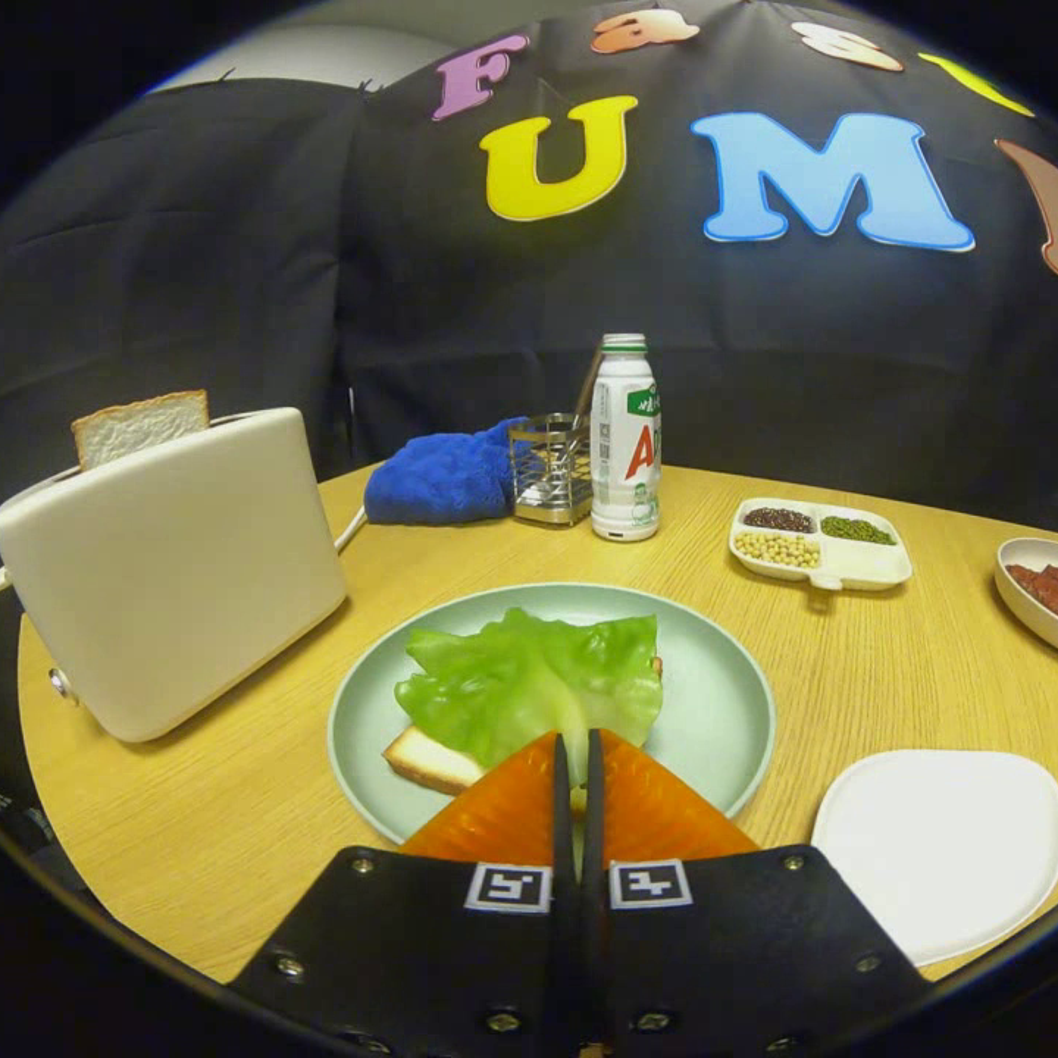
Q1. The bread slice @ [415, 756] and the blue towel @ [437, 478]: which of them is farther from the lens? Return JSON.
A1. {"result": "blue towel"}

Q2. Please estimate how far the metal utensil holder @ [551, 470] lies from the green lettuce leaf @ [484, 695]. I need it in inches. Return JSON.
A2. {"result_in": 12.2}

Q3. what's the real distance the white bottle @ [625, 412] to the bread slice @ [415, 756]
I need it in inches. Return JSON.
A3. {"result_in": 12.9}

